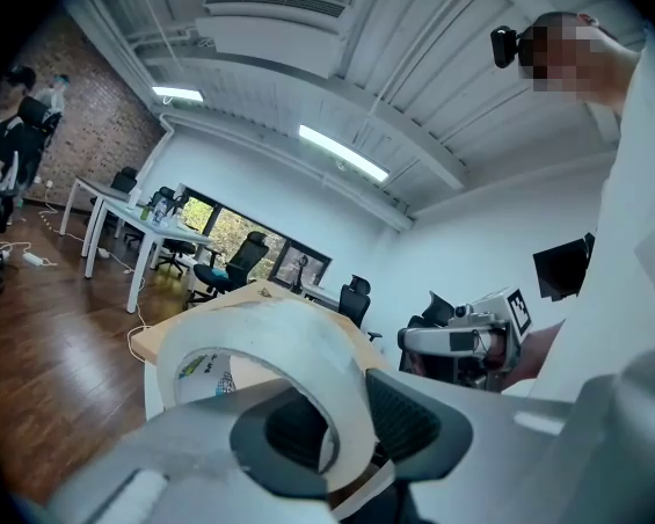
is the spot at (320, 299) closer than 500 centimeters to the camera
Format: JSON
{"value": true}
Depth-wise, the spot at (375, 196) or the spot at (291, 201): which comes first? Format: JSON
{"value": "spot at (375, 196)"}
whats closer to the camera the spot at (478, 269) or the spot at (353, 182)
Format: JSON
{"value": "spot at (478, 269)"}
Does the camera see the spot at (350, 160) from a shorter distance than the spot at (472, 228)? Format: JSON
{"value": false}
